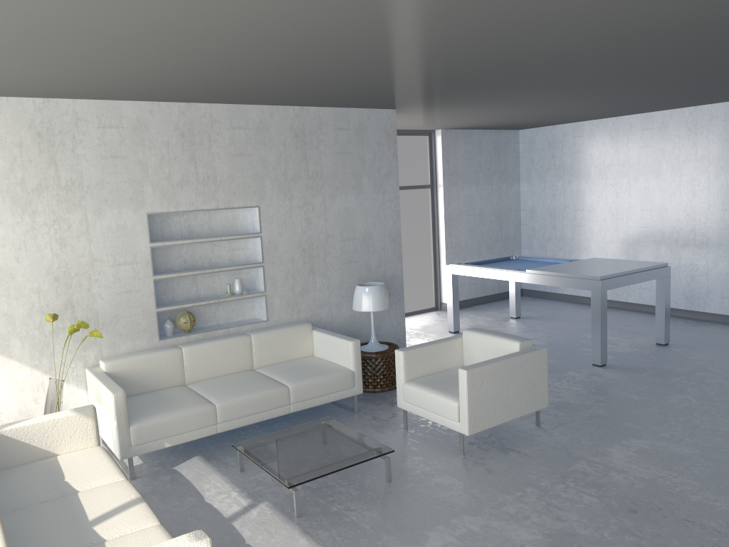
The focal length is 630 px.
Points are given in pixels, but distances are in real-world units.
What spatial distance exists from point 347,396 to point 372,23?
2.99 m

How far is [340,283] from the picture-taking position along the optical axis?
5.82 m

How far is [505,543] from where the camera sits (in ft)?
10.2

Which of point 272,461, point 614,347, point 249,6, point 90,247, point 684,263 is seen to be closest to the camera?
point 249,6

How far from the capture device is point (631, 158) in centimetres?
796

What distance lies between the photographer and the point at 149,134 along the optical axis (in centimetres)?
474

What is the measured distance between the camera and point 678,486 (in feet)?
11.8

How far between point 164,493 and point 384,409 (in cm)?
188

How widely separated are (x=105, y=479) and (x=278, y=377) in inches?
69.3

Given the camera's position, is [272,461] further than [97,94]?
No

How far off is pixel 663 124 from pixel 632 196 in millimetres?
941

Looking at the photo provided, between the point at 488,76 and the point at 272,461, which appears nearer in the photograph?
the point at 272,461

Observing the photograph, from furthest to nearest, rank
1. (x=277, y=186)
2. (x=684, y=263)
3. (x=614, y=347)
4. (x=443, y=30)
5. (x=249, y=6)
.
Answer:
(x=684, y=263)
(x=614, y=347)
(x=277, y=186)
(x=443, y=30)
(x=249, y=6)

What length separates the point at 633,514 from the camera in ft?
10.9

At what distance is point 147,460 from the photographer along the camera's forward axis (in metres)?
4.34

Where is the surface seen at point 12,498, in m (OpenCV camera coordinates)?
(-1.71, 1.09, 3.07)

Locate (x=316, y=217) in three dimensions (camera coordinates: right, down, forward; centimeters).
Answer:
(-43, -50, 562)

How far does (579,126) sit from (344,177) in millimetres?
4300

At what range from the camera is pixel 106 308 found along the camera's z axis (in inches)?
183

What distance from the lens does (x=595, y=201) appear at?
27.8 ft

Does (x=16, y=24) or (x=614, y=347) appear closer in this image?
(x=16, y=24)

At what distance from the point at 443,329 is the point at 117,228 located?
4296 millimetres

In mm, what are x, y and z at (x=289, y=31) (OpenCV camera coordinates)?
(-342, -1101, 2876)
